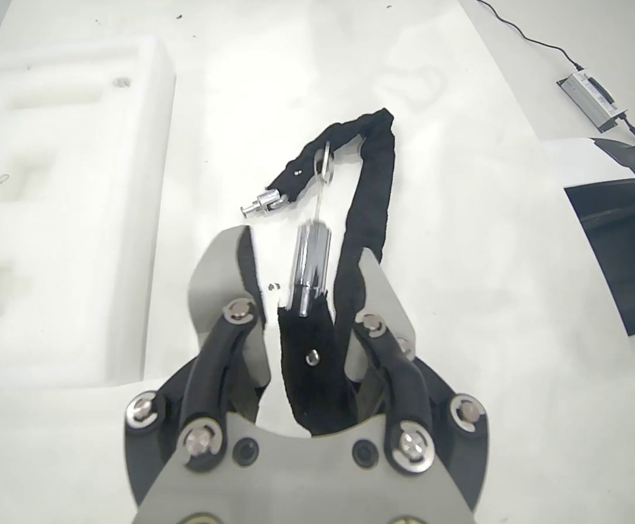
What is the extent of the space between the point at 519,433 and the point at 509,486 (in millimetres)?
36

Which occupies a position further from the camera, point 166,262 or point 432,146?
point 432,146

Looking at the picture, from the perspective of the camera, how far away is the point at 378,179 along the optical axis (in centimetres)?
24.1

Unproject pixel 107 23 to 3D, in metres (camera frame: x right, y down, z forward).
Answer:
(-0.249, -0.282, 0.293)

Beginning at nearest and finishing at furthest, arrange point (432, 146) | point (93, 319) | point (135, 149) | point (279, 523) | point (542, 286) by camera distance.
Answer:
point (279, 523)
point (93, 319)
point (135, 149)
point (542, 286)
point (432, 146)

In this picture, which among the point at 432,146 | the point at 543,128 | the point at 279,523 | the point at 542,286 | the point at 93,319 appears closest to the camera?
the point at 279,523

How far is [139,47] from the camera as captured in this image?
234 millimetres

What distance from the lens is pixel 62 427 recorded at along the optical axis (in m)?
0.18

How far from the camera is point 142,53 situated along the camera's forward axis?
23.3cm

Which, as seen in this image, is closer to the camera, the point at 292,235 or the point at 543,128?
the point at 292,235

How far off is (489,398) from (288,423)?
147 mm

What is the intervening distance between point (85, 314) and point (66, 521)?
0.458 ft

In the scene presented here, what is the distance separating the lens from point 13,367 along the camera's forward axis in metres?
0.15

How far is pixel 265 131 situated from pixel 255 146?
0.02 meters

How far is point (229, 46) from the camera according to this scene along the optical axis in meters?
0.29

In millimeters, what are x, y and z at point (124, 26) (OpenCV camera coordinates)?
(-226, -276, 293)

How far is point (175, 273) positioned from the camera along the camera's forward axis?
0.715 feet

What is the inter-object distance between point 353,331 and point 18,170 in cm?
29.1

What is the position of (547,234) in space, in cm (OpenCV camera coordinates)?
(20.8, -2.5, 25.1)

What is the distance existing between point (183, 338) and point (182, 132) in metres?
0.19

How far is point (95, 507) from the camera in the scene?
165 millimetres

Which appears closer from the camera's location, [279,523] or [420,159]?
[279,523]

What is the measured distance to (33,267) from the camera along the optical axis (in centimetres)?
17.6
